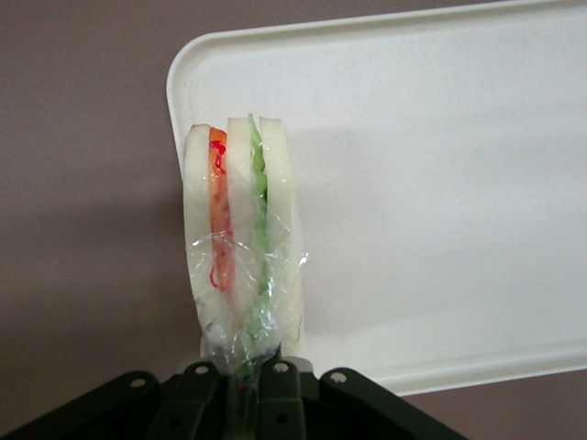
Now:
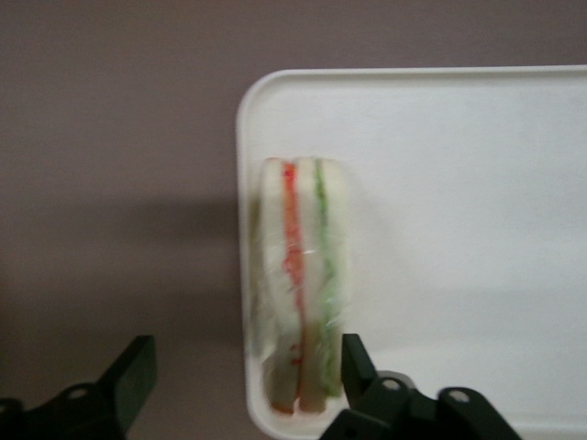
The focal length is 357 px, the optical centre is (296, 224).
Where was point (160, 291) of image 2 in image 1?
[112, 286]
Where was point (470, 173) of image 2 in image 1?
[411, 123]
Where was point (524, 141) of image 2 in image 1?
[459, 85]
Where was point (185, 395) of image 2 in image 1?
hidden
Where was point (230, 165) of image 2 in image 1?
[167, 143]
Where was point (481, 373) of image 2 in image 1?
[446, 319]
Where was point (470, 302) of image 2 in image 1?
[427, 251]
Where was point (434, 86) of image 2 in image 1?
[365, 37]
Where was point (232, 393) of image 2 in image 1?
hidden
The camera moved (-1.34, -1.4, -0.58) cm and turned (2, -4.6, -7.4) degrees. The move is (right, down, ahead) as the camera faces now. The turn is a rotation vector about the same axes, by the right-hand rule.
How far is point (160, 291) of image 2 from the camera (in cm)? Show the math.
Same point in image 1: (112, 286)
Lens distortion: small
Corrected for the turn = (112, 286) rotated by (-2, 4.6, 7.4) degrees = (139, 275)
Disparity in x = 139 − 160 = -21 px
Pixels from centre = 139 − 296 = -157 px
Depth = (focal length × move right − pixels from centre × move ahead) / disparity = (357 × (-1.34) − (-157) × (-0.58)) / (-21) = (-478.38 − 91.06) / (-21) = -569.44 / (-21) = 27.1 cm
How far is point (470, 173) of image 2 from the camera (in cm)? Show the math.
Same point in image 1: (411, 123)
Lens distortion: small
Corrected for the turn = (411, 123) rotated by (-2, 4.6, 7.4) degrees = (454, 151)
Disparity in y = 151 − 173 = -22 px
Pixels from centre = 151 − 224 = -73 px
Depth = (focal length × move down − pixels from centre × move ahead) / disparity = (357 × (-1.4) − (-73) × (-0.58)) / (-22) = (-499.8 − 42.34) / (-22) = -542.14 / (-22) = 24.6 cm
